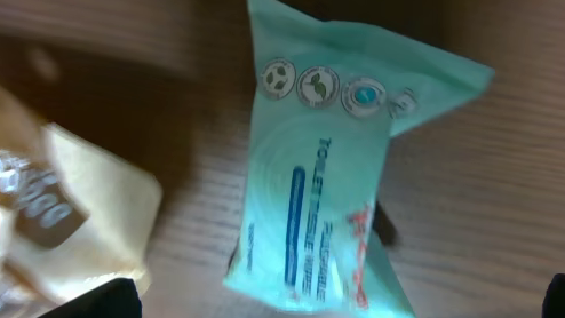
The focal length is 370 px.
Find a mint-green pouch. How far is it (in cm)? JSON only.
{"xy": [356, 82], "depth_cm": 11.8}
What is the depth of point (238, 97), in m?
0.16
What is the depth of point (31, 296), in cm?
13.8
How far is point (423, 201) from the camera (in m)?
0.17
